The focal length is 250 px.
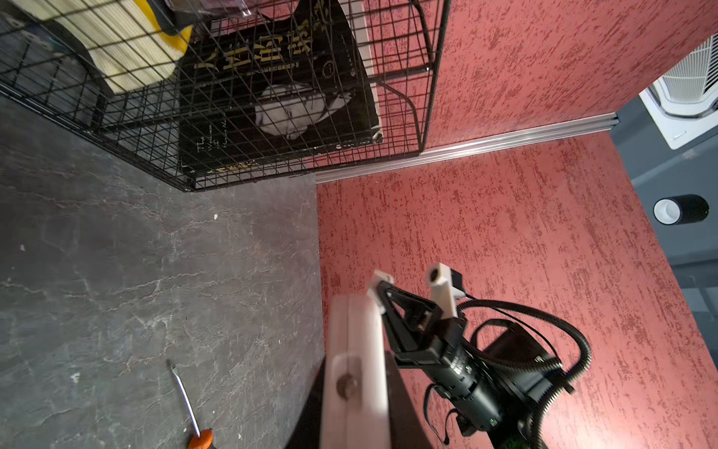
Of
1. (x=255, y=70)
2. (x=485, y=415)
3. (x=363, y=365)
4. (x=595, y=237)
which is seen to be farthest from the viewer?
(x=595, y=237)

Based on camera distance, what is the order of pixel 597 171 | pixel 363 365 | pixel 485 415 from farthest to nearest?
1. pixel 597 171
2. pixel 485 415
3. pixel 363 365

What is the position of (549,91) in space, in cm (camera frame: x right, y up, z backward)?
(48.4, 30.8, -63.0)

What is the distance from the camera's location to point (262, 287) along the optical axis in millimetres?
397

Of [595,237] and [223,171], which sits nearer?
[223,171]

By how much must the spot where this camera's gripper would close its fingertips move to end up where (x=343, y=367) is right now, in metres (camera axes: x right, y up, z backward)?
(-0.002, 0.017, 0.030)

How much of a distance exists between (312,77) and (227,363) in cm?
31.4

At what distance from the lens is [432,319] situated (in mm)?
309

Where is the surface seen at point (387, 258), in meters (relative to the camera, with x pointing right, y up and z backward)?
(0.097, -0.103, -0.776)

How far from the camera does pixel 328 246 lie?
813 millimetres

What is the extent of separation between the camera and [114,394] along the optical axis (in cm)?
17.8

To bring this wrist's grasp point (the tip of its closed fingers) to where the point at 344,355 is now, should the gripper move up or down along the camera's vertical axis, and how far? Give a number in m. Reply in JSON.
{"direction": "up", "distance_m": 0.019}

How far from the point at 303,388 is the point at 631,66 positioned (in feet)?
3.230

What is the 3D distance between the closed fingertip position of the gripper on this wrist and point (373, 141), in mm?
194

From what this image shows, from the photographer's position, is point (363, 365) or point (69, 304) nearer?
point (363, 365)

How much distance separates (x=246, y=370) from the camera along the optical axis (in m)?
0.331

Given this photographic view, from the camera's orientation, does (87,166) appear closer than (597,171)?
Yes

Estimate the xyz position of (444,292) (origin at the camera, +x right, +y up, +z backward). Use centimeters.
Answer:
(12.4, -9.2, -35.4)

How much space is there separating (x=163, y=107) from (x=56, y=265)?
0.537 feet

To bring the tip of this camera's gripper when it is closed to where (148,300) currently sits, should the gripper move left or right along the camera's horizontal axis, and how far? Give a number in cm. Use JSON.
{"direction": "left", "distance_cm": 17.4}

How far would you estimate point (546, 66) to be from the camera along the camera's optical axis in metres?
0.552

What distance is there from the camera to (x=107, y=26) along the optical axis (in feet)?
0.476

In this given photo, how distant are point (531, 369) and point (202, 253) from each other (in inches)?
15.08

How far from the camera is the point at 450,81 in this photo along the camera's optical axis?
565 millimetres

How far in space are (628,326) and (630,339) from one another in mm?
31

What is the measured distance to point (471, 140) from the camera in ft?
2.624

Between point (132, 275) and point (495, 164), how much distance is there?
89.4 centimetres
